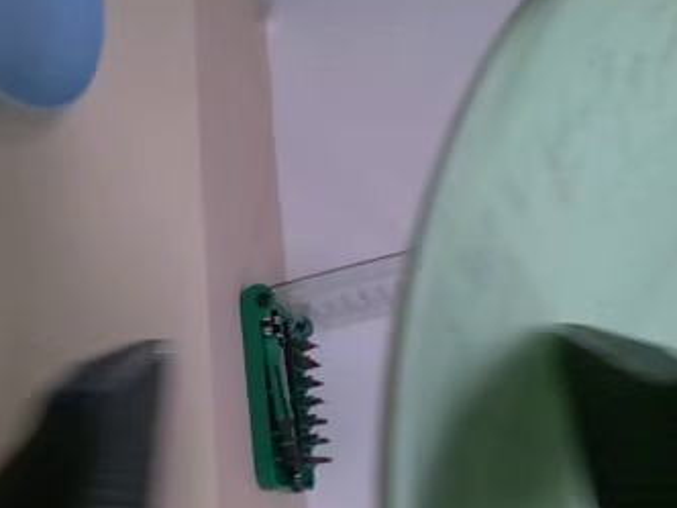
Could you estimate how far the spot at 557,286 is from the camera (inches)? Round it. 4
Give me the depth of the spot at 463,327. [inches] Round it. 4
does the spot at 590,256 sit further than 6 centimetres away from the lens Yep
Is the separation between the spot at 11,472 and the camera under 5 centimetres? Nope
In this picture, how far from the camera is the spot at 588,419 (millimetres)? 89
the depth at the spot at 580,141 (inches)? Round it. 4
